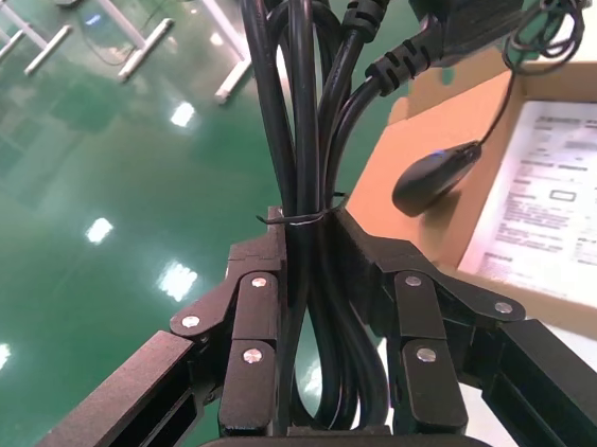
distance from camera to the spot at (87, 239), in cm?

The camera is 199.1 centimeters from the spot at (87, 239).

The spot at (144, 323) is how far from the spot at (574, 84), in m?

It's about 1.524 meters.

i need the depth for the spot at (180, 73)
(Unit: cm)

Approximately 232.0 centimeters.

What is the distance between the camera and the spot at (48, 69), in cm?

Its depth is about 314.7 centimeters.

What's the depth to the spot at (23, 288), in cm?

201.1 centimeters from the camera.

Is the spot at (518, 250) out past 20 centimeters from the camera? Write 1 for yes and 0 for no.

1

